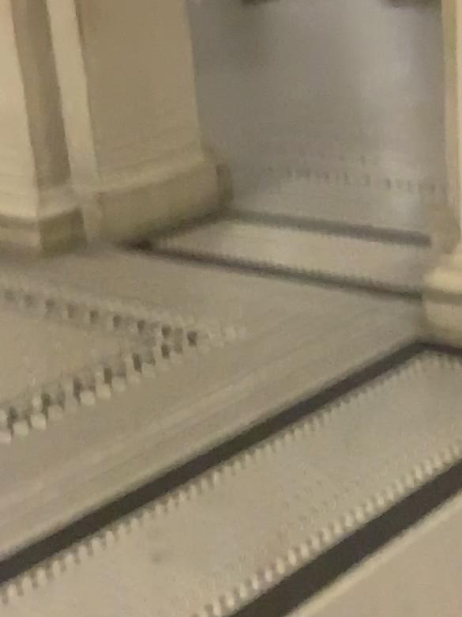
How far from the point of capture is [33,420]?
378 cm

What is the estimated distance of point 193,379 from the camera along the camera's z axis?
3984 millimetres

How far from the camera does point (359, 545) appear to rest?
2.88 meters

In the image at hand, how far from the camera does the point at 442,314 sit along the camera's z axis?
4.08 metres

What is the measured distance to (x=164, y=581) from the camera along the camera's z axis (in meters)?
2.80

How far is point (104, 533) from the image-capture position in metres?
3.04

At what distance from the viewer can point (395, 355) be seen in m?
4.04
